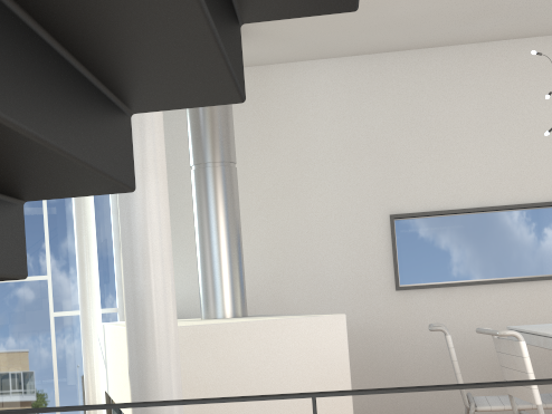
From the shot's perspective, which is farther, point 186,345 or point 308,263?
point 308,263

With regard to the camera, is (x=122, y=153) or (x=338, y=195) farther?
(x=338, y=195)

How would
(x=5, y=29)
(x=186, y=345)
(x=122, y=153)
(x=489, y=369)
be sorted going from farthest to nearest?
(x=489, y=369)
(x=186, y=345)
(x=122, y=153)
(x=5, y=29)

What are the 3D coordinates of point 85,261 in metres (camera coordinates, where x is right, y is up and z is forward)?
(-1.31, -0.37, 6.72)

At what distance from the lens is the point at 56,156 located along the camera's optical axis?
5.02 ft

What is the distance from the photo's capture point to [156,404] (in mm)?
2096

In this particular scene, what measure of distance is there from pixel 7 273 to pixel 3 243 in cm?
6

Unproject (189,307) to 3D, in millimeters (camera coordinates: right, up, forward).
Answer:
(-475, -551, 5396)

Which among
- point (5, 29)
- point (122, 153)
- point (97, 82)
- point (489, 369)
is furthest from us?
point (489, 369)

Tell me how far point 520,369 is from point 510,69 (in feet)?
8.40

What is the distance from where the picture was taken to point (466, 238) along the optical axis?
544 centimetres

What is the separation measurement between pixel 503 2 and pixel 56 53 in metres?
3.56

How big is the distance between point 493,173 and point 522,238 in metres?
0.39

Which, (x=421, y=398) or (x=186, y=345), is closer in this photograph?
(x=186, y=345)

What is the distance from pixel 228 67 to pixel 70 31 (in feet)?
1.26

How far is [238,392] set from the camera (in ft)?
11.4

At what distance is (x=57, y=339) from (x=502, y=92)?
402 centimetres

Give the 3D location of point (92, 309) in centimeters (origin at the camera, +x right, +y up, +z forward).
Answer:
(-126, -70, 669)

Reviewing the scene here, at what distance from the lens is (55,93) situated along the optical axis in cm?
148

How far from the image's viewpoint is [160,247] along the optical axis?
276cm

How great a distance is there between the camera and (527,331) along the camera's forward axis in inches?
152

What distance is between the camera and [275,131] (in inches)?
215

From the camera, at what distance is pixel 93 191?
2.00 meters
